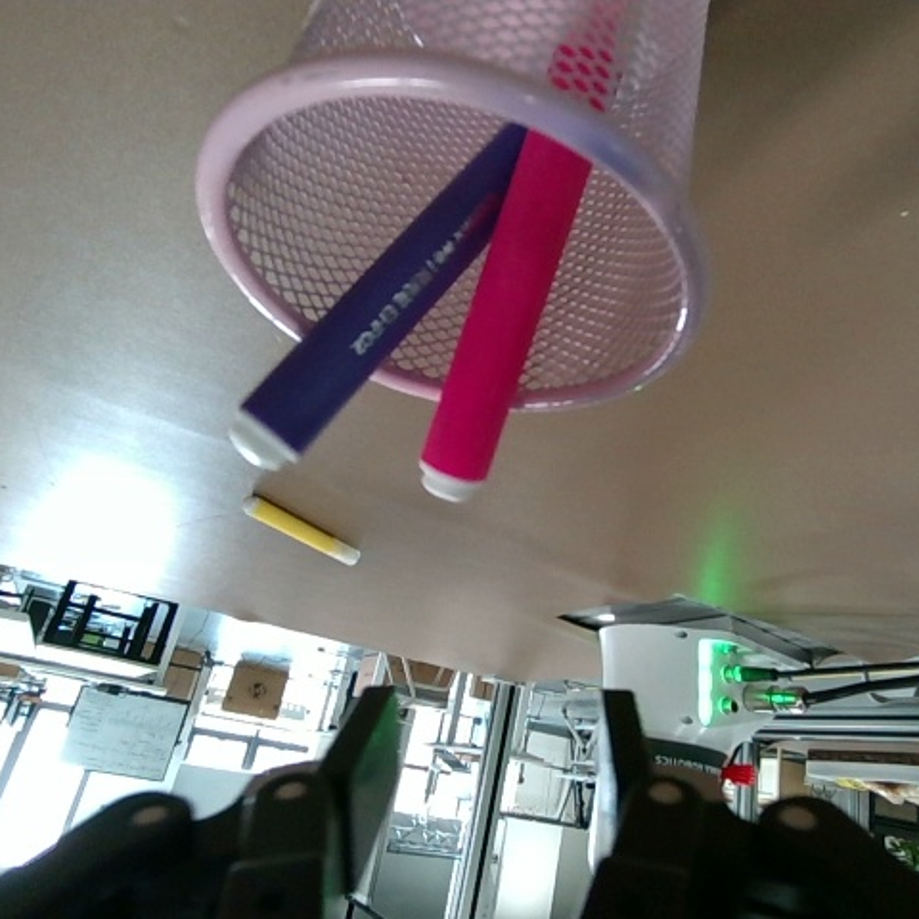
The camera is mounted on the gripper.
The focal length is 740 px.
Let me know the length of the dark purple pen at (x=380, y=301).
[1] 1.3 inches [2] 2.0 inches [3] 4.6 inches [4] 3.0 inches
4
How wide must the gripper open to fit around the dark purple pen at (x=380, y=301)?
0.5 inches.
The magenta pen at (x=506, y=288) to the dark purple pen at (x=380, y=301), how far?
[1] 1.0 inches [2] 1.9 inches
1
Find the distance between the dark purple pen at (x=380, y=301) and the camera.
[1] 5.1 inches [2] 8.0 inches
1
